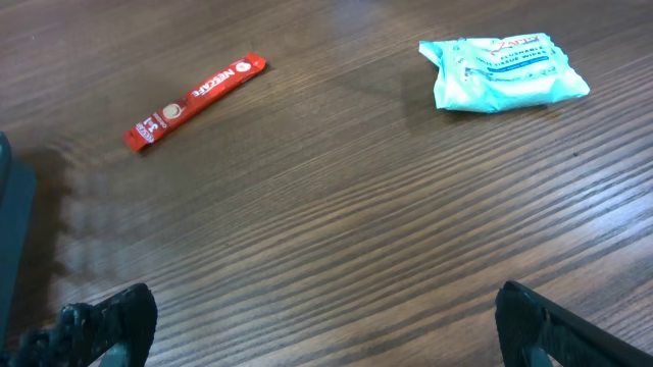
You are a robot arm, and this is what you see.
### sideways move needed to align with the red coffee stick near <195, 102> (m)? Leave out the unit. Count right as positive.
-0.129

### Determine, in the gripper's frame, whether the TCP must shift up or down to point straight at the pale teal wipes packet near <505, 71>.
up

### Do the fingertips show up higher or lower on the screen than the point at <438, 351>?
Higher.

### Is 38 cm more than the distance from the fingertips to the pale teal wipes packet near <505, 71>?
Yes.

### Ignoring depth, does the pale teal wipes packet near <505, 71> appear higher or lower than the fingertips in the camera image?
Higher.

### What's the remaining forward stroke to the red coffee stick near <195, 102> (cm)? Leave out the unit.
25.3

